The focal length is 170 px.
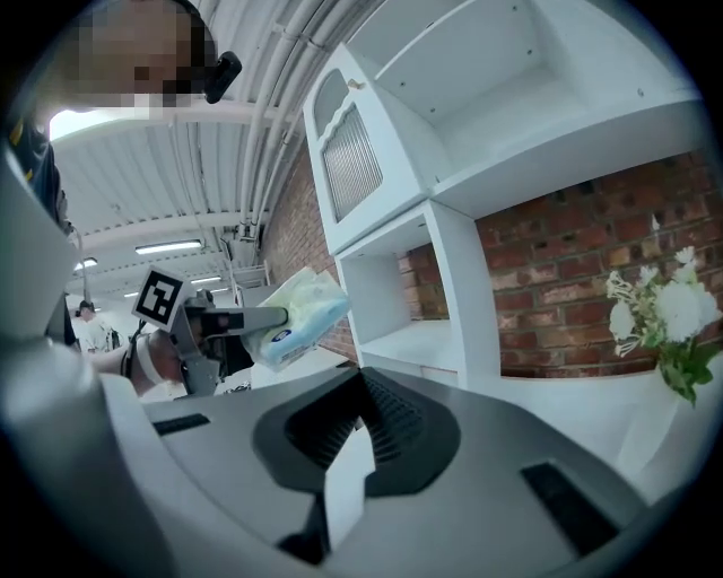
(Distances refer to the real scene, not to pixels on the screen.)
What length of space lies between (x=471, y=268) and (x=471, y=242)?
0.068 metres

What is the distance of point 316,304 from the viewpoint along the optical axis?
22.2cm

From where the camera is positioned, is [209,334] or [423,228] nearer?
[209,334]

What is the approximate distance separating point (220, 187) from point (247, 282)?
168.6 cm

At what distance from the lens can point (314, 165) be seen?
445 mm

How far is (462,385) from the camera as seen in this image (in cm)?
21.6

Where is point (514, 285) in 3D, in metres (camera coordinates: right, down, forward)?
(0.413, -0.002, 0.373)

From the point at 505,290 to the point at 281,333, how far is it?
538 millimetres

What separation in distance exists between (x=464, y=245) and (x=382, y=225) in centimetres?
15.3

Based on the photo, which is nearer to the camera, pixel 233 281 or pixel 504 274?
pixel 504 274

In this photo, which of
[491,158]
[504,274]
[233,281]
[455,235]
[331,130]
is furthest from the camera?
[233,281]

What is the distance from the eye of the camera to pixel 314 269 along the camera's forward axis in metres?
1.328

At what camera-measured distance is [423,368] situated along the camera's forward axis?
558mm

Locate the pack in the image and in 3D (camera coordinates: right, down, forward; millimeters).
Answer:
(296, 316), at (-87, 41, 216)

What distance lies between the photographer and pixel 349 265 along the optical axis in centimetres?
45.0

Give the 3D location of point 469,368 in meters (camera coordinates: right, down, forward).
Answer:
(0.162, 0.126, 0.219)

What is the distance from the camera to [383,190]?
0.870ft

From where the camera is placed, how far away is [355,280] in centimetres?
45.5
